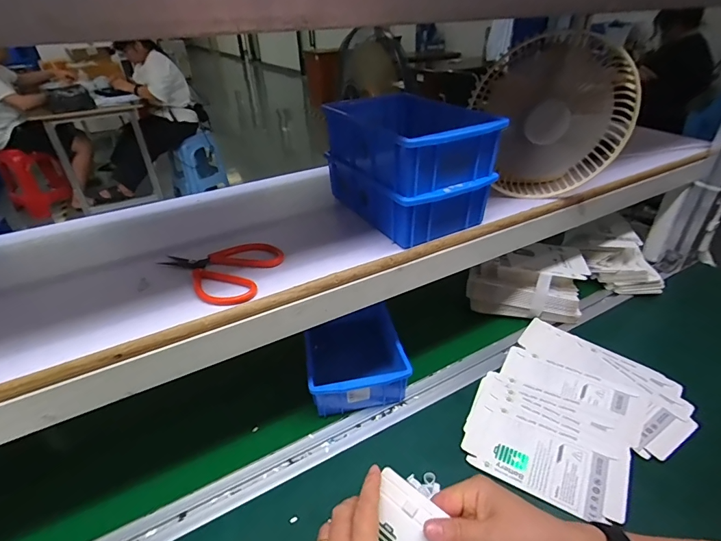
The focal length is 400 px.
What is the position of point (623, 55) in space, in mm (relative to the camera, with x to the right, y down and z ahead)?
(294, -241, 443)

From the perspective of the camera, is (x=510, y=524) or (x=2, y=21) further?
(x=510, y=524)

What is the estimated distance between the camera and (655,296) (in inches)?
27.57

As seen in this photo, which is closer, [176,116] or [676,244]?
[676,244]

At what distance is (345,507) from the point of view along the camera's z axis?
0.346 meters

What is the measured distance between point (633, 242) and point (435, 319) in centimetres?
36.9

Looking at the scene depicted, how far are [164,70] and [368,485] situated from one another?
8.966 feet

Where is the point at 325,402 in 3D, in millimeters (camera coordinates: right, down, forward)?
(-46, 174, 524)

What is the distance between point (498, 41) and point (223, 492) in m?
0.914

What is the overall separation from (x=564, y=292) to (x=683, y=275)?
0.894 feet

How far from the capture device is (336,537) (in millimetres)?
325

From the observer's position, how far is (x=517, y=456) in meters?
0.465

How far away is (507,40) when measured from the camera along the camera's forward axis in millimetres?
786

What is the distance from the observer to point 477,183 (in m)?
0.432

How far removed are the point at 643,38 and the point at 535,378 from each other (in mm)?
2514

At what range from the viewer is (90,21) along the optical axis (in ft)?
0.735

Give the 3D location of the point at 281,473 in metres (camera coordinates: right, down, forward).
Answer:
(-0.093, 0.238, 0.465)

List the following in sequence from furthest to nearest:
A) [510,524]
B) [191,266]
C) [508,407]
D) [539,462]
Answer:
[508,407], [539,462], [191,266], [510,524]

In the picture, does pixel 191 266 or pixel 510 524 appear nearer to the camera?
pixel 510 524

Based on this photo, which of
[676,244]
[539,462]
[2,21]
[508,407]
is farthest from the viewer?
[676,244]

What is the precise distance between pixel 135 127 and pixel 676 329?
2692 millimetres

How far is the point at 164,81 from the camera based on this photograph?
2.389m

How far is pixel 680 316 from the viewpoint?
67.5 centimetres
